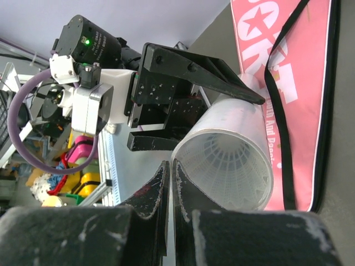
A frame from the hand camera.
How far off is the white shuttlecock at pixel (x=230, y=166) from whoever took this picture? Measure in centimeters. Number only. 17.4
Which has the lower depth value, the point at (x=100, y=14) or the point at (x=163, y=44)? point at (x=100, y=14)
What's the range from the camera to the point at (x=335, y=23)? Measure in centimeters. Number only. 40.5
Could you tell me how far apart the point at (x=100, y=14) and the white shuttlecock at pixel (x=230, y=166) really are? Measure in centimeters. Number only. 63.1
